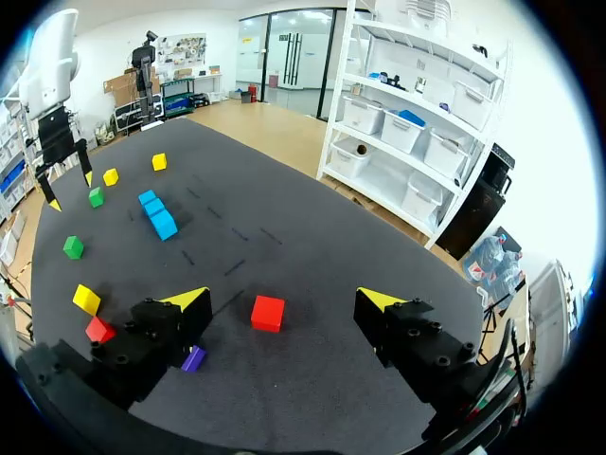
1. Point (x=311, y=374) vs point (x=177, y=233), which is nearer the lens?
Of point (x=311, y=374) and point (x=177, y=233), the lower depth value goes to point (x=311, y=374).
2. How far into the scene is point (x=259, y=146), counting from the camera in cm?
By my estimate, point (x=259, y=146) is 204.6cm from the camera.
3. Distance of point (x=347, y=381) from camera < 8.3cm? True or false?
False
